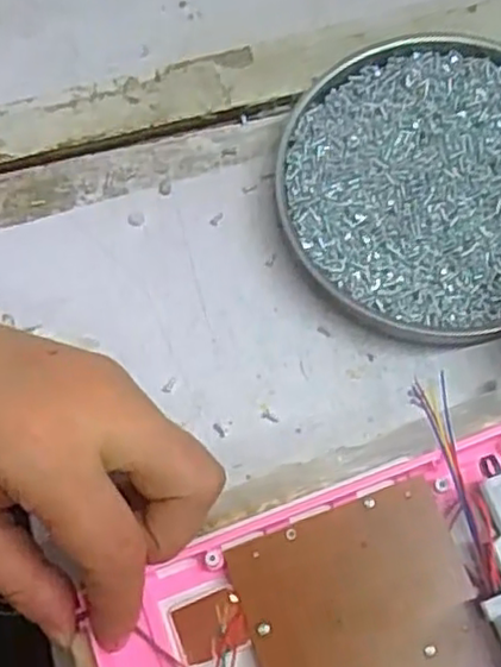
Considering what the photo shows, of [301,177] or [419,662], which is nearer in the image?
[419,662]

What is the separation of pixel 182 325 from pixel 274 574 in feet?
0.39

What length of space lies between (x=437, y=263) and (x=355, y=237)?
1.39 inches

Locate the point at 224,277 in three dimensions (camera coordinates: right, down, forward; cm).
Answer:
(-1.1, -2.4, 34.4)

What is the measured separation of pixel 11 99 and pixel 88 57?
0.04m

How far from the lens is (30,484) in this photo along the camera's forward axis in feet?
0.76

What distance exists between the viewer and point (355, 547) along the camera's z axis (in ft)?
0.86

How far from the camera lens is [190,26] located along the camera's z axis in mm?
381

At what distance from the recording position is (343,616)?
25.5 cm

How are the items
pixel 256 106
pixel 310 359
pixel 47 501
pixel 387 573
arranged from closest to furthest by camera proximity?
pixel 47 501 < pixel 387 573 < pixel 310 359 < pixel 256 106

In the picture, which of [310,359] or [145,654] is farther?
[310,359]

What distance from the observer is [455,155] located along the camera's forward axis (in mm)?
333

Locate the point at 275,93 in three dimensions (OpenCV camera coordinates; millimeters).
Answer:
(12, -108, 366)

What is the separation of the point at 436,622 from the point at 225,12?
0.28m

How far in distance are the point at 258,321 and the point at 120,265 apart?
6.5 centimetres

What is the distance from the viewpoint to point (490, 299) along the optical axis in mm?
309

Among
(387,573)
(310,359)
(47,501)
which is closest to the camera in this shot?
(47,501)

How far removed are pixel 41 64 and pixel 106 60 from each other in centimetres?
3.1

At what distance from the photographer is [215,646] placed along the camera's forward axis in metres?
0.26

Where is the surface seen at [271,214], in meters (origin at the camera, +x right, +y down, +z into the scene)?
(0.010, -0.052, 0.352)

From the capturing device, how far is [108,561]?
0.24m

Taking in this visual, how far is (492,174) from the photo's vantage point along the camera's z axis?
0.33 m

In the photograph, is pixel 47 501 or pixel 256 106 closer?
pixel 47 501
